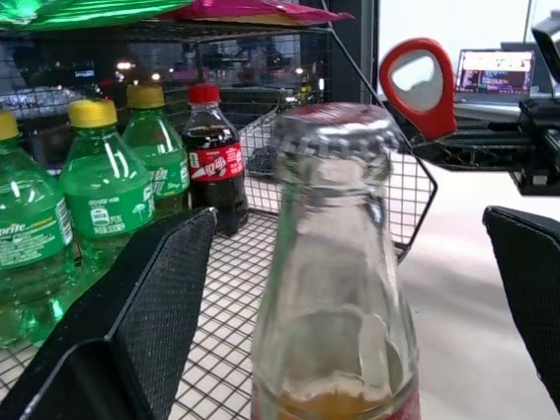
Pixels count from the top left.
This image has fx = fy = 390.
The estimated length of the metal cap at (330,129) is 3 cm.
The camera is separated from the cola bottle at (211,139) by 41 cm.
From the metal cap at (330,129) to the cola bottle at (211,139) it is 34 cm.
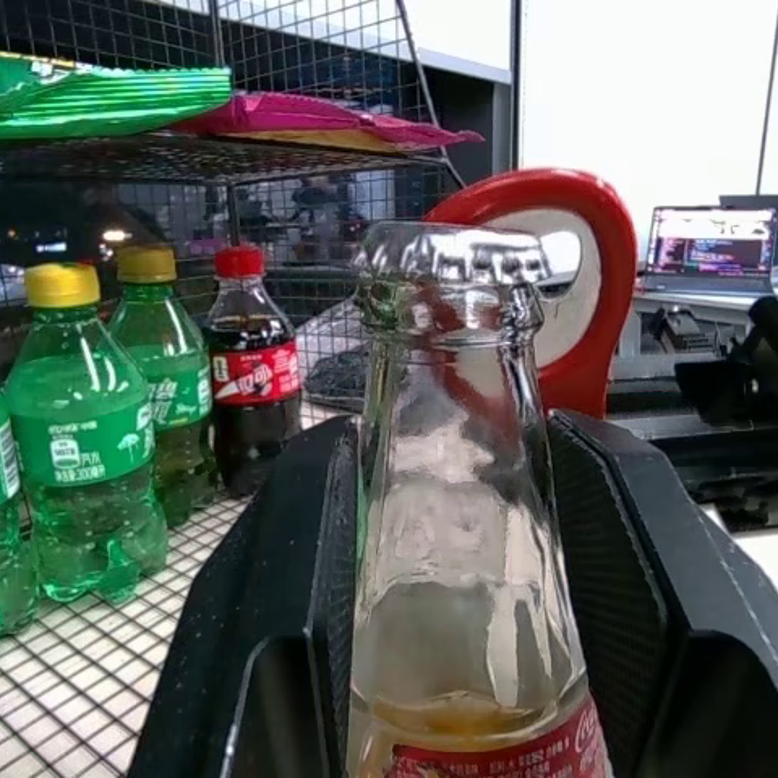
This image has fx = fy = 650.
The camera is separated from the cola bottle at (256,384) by 43 cm.
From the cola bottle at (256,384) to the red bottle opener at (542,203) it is 34 cm.
